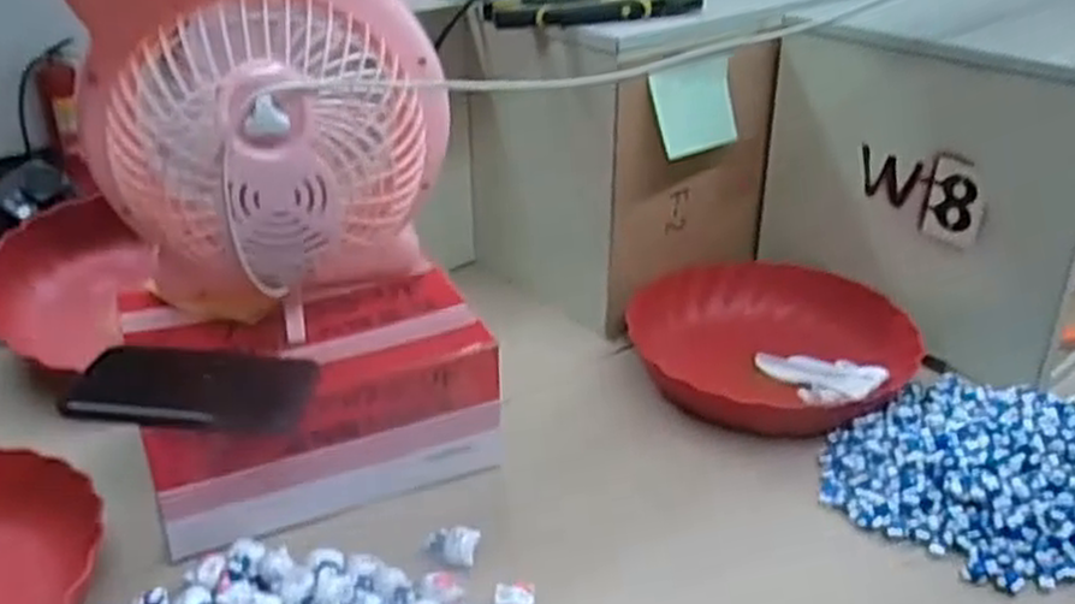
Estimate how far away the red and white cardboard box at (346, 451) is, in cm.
70.4
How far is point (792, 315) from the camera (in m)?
0.83
